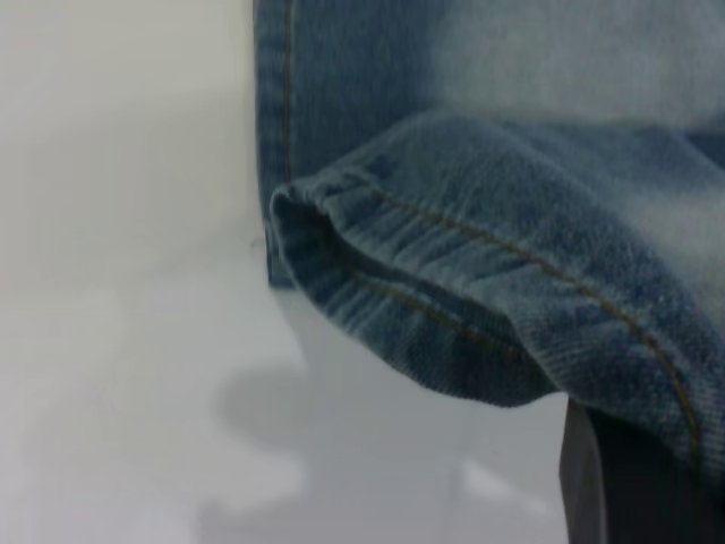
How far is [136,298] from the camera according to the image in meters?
0.302

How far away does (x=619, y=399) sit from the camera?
4.58 inches

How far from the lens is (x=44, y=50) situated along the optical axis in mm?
322

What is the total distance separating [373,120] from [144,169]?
105 millimetres

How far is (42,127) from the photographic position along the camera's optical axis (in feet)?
1.033

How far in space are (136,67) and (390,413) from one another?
0.196m

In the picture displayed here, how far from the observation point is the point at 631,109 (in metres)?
0.326

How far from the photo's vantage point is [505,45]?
325 mm

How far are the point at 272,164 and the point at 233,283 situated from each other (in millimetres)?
55

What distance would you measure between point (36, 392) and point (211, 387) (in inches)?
2.79

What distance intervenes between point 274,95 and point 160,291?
0.100m

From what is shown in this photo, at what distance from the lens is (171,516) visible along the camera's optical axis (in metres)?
0.284

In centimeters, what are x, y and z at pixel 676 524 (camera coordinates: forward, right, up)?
(8.4, 3.7, -2.9)

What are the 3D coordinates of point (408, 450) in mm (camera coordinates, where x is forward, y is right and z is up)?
(296, 17, -72)

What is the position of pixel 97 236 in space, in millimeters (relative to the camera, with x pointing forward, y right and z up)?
(307, -119, 20)

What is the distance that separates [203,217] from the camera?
31.2 cm

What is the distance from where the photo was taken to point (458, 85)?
31.9cm

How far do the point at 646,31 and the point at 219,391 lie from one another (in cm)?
26.0
